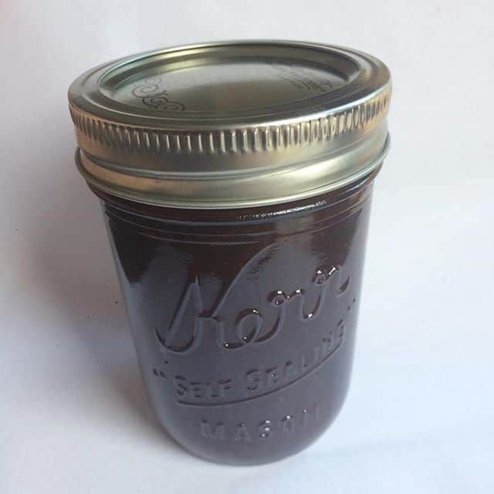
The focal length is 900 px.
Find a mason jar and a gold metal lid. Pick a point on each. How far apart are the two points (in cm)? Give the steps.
Mason jar: pixel (238, 229), depth ≈ 20.8 cm
Gold metal lid: pixel (231, 122), depth ≈ 19.5 cm
Gap across the image ≈ 2.3 cm
Depth gap = 20.8 - 19.5 = 1.3 cm
Straight-line distance = √(gap across the image² + depth gap²) = √(2.3² + 1.3²) = 2.6 cm
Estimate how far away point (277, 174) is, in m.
0.200
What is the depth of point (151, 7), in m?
0.289
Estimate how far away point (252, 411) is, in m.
0.245
